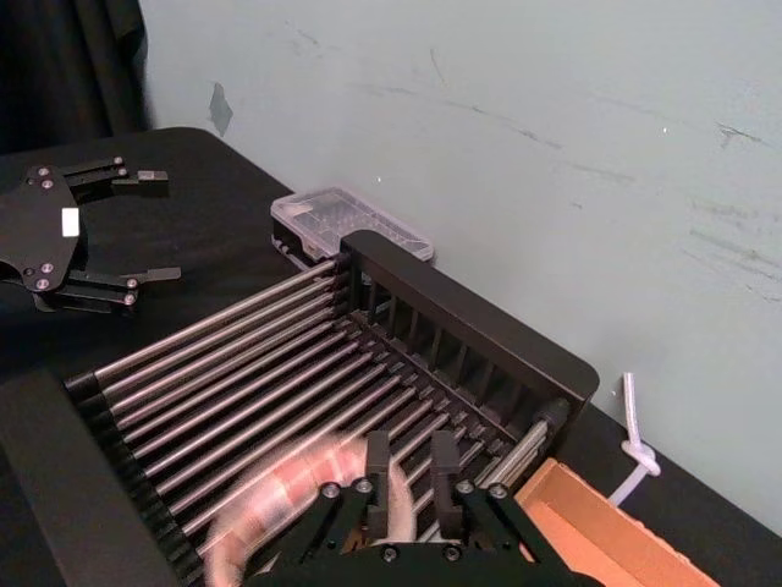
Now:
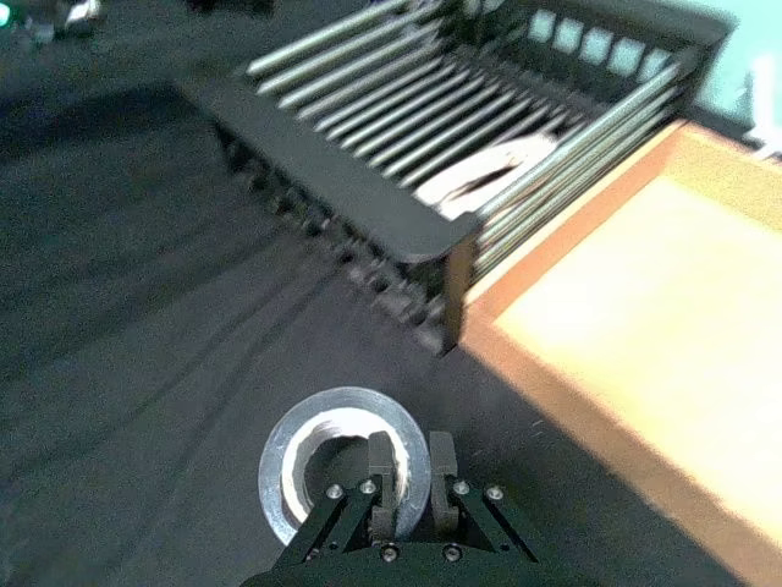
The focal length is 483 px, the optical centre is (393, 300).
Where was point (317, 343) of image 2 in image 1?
out of view
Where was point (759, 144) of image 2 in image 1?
[634, 462]
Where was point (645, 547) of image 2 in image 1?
out of view
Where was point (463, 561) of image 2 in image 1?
on the gripper
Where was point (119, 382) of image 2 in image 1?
out of view
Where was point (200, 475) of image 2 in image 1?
out of view
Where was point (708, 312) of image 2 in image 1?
out of view
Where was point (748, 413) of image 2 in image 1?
out of view
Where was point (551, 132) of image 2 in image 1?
[435, 431]
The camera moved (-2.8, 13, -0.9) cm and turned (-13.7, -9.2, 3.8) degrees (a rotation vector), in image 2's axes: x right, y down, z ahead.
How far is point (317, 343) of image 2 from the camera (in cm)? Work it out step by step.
Same point in image 1: out of view, so can't triangulate
Depth by eye ≈ 26.5 cm
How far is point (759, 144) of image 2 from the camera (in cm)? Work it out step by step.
Same point in image 1: (634, 462)
Lens distortion: small
Corrected for the turn = (634, 462) rotated by (13.7, 9.2, -3.8) degrees = (733, 331)
Disparity in y = 331 - 144 = 187 px
Pixels from centre = 331 - 300 = 31 px
Depth = (focal length * move down - pixels from centre * move ahead) / disparity = (483 * 13 - 31 * (-0.9)) / 187 = (6279 - (-27.9)) / 187 = 6306.9 / 187 = 33.7 cm
